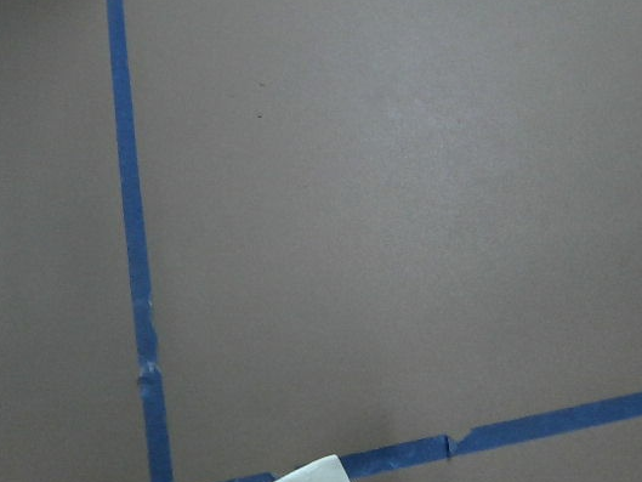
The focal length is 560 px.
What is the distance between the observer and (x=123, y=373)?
261mm

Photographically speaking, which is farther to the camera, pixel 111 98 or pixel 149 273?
pixel 111 98

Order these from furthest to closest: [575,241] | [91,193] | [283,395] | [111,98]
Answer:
[111,98]
[91,193]
[575,241]
[283,395]

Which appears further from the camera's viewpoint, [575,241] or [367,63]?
[367,63]

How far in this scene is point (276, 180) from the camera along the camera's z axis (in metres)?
0.296

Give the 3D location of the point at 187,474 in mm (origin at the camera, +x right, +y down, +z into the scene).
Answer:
(-58, 102, 244)

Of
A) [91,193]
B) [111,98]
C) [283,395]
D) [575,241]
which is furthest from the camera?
[111,98]

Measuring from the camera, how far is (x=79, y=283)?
279mm

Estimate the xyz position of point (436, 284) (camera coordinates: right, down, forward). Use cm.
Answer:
(5.6, 2.1, 27.1)

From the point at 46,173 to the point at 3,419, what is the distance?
12.8 centimetres

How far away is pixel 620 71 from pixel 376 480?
254mm

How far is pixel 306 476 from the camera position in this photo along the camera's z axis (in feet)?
0.777

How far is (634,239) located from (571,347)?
0.215ft

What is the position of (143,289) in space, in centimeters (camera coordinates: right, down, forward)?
(-8.7, 2.4, 27.6)

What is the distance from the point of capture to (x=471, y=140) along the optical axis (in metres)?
0.300

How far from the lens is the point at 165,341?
26.6 centimetres

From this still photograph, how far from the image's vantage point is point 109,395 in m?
0.258

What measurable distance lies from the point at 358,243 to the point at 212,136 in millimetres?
101

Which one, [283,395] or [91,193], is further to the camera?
[91,193]

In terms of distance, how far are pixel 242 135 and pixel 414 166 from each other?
0.095 meters

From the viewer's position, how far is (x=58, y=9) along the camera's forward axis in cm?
34.6

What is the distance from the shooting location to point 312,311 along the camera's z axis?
0.881 feet

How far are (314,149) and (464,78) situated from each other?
3.69 inches
